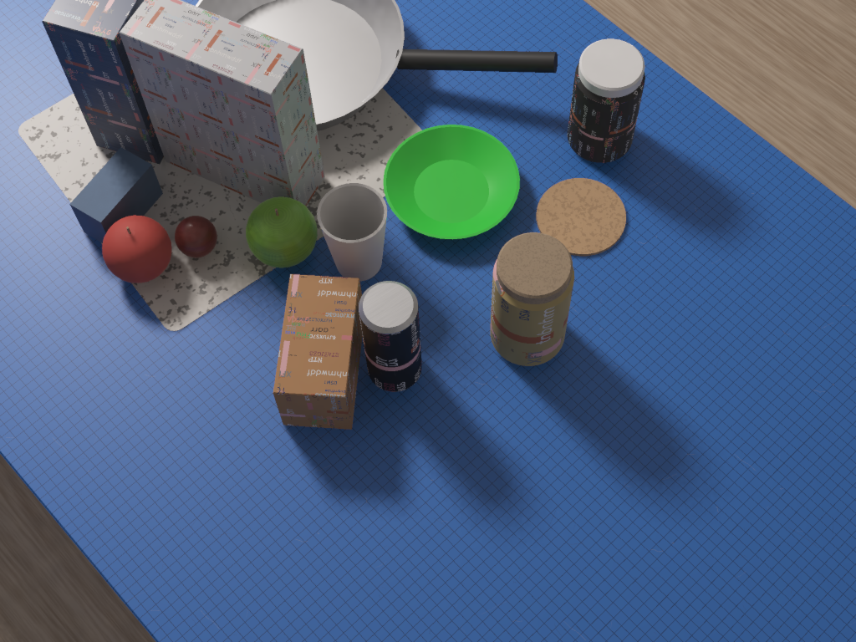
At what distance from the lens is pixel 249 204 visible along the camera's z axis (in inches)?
52.23

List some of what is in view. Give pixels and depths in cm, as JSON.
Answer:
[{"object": "plate", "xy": [451, 181], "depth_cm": 132.9}, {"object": "box", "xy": [103, 73], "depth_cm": 122.8}]

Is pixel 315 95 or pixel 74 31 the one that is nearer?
pixel 74 31

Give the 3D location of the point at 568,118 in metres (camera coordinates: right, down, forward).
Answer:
(0.152, -0.220, 1.369)

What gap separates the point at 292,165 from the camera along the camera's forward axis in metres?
1.243

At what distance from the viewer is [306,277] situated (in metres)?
1.198

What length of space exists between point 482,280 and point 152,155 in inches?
14.85

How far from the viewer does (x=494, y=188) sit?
4.332 feet

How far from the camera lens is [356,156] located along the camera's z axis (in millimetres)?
1351

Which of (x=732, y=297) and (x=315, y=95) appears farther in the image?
(x=315, y=95)

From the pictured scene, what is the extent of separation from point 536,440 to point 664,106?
1.368 ft

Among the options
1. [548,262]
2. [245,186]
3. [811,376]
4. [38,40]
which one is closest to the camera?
[548,262]

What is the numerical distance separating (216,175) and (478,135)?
0.914 ft

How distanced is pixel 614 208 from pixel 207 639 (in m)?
0.589

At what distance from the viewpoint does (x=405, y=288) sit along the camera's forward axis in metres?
1.125

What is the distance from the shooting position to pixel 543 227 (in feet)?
4.273

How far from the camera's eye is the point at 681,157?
1.343 m

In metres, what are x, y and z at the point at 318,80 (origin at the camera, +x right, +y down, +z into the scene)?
(-0.120, -0.265, 1.393)
